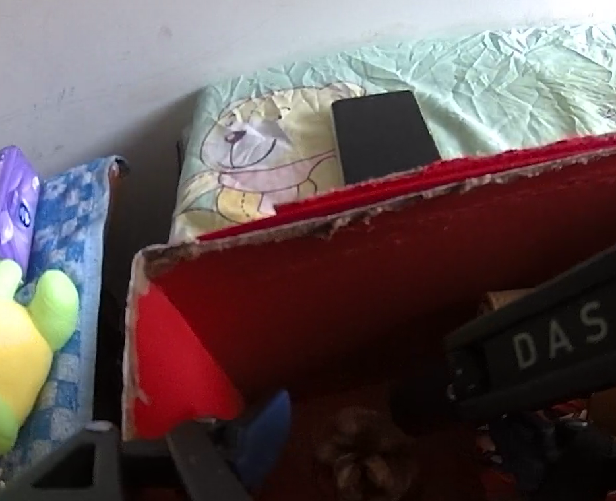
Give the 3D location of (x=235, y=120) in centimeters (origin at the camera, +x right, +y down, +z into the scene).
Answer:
(-7.1, -12.2, 45.3)

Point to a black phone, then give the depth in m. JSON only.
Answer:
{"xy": [384, 137], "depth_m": 0.373}

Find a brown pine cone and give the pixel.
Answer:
(366, 464)

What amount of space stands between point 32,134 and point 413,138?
0.469 metres

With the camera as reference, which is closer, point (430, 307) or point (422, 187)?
point (422, 187)

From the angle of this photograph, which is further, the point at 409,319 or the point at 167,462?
the point at 409,319

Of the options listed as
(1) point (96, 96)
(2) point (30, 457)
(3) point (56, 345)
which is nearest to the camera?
(2) point (30, 457)

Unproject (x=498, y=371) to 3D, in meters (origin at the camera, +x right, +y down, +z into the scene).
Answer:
(0.033, 0.021, 0.080)

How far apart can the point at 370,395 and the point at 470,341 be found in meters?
0.164

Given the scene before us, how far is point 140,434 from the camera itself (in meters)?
0.123

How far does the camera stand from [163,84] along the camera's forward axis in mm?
524

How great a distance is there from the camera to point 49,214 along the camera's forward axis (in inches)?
17.61

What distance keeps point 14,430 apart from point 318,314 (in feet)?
0.743

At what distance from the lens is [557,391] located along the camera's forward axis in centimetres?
6.6

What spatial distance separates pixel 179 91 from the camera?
1.745ft

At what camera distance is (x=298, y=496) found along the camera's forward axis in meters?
0.210

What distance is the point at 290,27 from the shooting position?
492 mm

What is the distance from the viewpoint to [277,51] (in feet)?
1.676

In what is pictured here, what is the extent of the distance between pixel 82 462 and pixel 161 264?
0.273 feet

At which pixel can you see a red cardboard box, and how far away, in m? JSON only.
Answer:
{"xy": [315, 302], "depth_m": 0.187}
